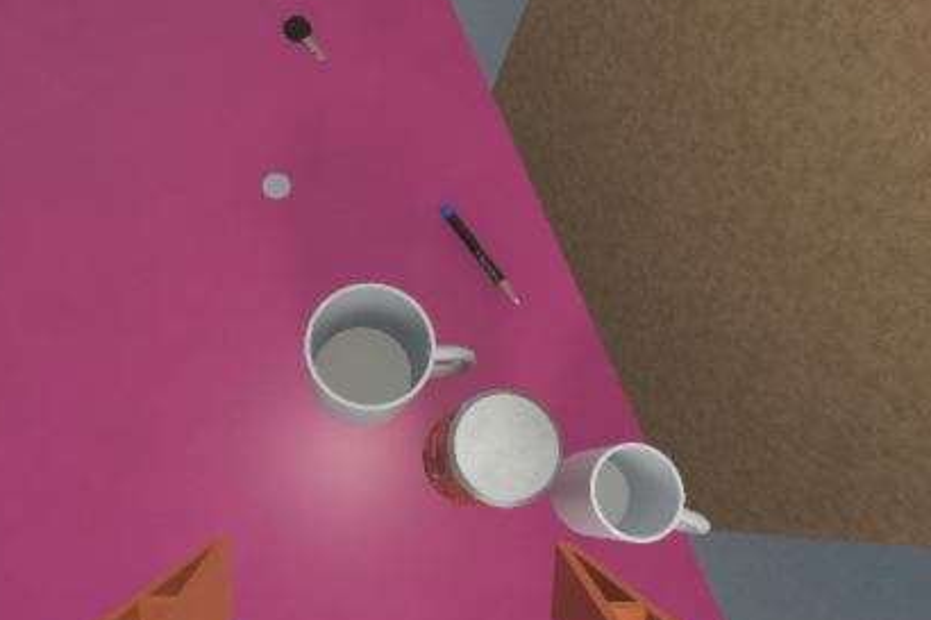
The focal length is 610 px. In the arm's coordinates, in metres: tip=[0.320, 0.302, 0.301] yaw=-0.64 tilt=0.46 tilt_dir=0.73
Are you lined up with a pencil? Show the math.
Pencil: pixel (477, 250)
Going straight down, the gripper lands at: (344, 520)
Error right in the picture ≈ 0.106 m
Error up in the picture ≈ 0.221 m
Picture right, in the arm's axes = (cos(yaw), sin(yaw)) = (cos(-0.64), sin(-0.64)) = (0.802, -0.597)
Picture up, in the arm's axes = (-sin(yaw), cos(yaw)) = (0.597, 0.802)
Move = error right * picture right + error up * picture up = 0.106 * (0.802, -0.597) + 0.221 * (0.597, 0.802) = (0.217, 0.114) m
Goal = tip + move = (0.320, 0.302) + (0.217, 0.114) = (0.537, 0.416) m
Length of the move = sqrt(0.217^2 + 0.114^2) = 0.245 m
Lined up (within 0.02 m)? 0.245 >= 0.02, so no
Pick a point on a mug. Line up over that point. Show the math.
Mug: pixel (373, 355)
Going straight down, the gripper lands at: (344, 520)
Error right in the picture ≈ 0.020 m
Error up in the picture ≈ 0.129 m
Picture right, in the arm's axes = (cos(yaw), sin(yaw)) = (cos(-0.64), sin(-0.64)) = (0.802, -0.597)
Picture up, in the arm's axes = (-sin(yaw), cos(yaw)) = (0.597, 0.802)
Move = error right * picture right + error up * picture up = 0.020 * (0.802, -0.597) + 0.129 * (0.597, 0.802) = (0.093, 0.092) m
Goal = tip + move = (0.320, 0.302) + (0.093, 0.092) = (0.413, 0.394) m
Length of the move = sqrt(0.093^2 + 0.092^2) = 0.131 m
Lined up already (within 0.02 m)? 0.131 >= 0.02, so no
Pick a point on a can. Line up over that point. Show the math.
Can: pixel (493, 450)
Going straight down, the gripper lands at: (344, 520)
Error right in the picture ≈ 0.088 m
Error up in the picture ≈ 0.046 m
Picture right, in the arm's axes = (cos(yaw), sin(yaw)) = (cos(-0.64), sin(-0.64)) = (0.802, -0.597)
Picture up, in the arm's axes = (-sin(yaw), cos(yaw)) = (0.597, 0.802)
Move = error right * picture right + error up * picture up = 0.088 * (0.802, -0.597) + 0.046 * (0.597, 0.802) = (0.098, -0.016) m
Goal = tip + move = (0.320, 0.302) + (0.098, -0.016) = (0.418, 0.286) m
Length of the move = sqrt(0.098^2 + (-0.016)^2) = 0.099 m
Lined up already (within 0.02 m)? 0.099 >= 0.02, so no
